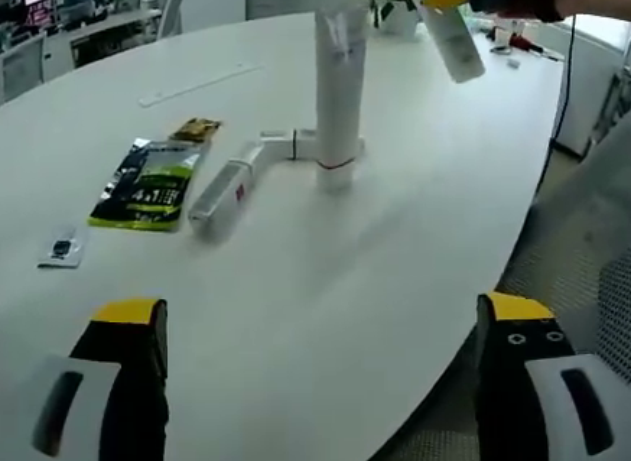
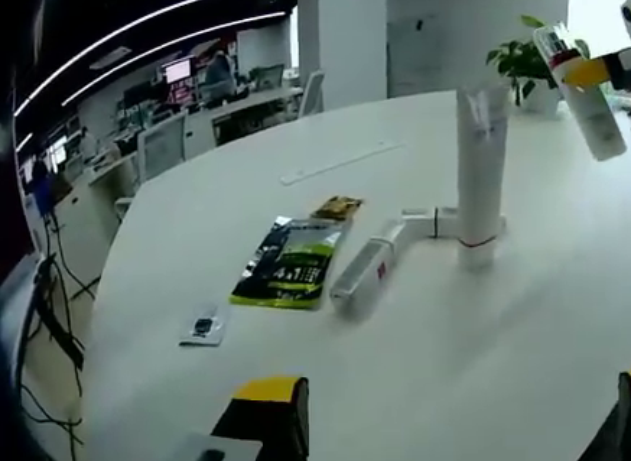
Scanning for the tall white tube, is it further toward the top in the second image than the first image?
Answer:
no
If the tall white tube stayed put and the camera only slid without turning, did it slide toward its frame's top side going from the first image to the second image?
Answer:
yes
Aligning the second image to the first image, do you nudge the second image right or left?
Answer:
left
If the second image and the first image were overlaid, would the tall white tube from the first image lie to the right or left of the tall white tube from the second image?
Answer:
left
